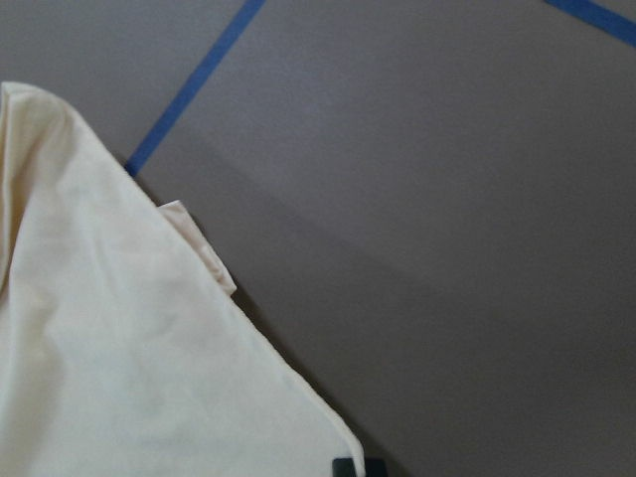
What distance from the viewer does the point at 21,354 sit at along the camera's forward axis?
23.8cm

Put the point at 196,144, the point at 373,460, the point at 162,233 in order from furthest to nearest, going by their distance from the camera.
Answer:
1. the point at 196,144
2. the point at 162,233
3. the point at 373,460

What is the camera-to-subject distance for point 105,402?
0.737 ft

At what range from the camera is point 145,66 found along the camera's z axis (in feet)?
0.873

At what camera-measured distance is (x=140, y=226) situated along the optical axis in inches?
9.21

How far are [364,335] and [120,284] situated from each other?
12.3cm

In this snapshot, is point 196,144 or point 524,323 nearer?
point 524,323

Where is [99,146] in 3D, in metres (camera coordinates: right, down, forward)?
(-0.118, -0.049, 0.247)

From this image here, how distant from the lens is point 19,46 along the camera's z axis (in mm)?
288

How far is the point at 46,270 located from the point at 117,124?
9.0 cm

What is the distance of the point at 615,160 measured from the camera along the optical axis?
0.677ft

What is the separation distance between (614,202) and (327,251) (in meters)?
0.132

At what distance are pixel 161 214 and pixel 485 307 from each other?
16.5cm

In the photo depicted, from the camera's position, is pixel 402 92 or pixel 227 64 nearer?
pixel 402 92

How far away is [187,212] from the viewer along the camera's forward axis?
0.800ft

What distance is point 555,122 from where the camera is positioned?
21.4 cm

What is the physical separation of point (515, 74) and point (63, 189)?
0.781ft

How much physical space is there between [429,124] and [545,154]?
0.180 ft

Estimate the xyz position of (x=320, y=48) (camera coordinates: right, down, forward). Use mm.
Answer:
(1, -100, 244)

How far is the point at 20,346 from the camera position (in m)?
0.239

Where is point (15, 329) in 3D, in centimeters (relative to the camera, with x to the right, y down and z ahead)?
(-16.0, 4.9, 24.1)

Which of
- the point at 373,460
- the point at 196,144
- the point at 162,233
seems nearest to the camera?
the point at 373,460
